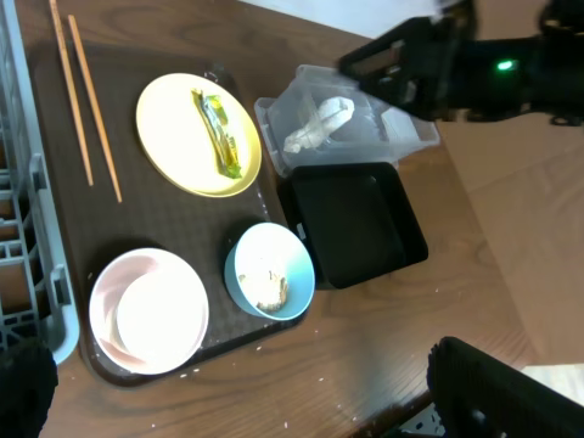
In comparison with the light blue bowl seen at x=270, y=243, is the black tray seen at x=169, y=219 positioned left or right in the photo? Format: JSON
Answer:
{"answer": "left"}
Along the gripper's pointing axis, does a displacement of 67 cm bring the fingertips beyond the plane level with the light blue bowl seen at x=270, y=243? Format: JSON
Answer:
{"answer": true}
